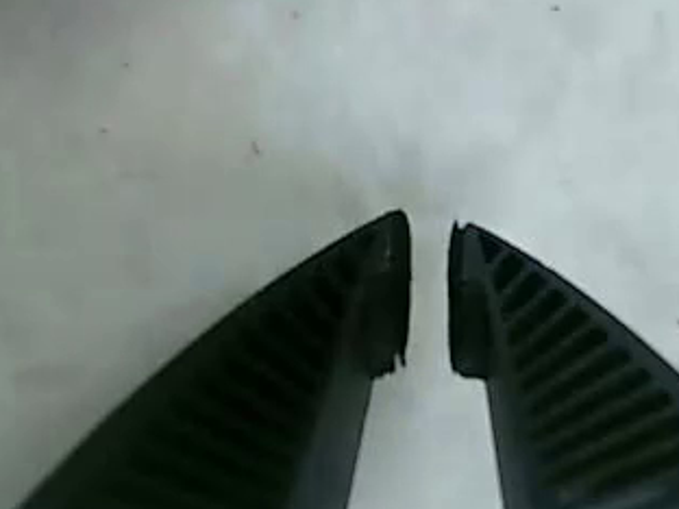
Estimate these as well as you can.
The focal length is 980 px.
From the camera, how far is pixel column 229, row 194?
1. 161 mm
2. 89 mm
1
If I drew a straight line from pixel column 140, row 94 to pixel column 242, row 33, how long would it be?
19 mm
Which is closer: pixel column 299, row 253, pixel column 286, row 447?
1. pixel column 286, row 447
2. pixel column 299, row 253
1
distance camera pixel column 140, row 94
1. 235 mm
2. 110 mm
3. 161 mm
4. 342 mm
3
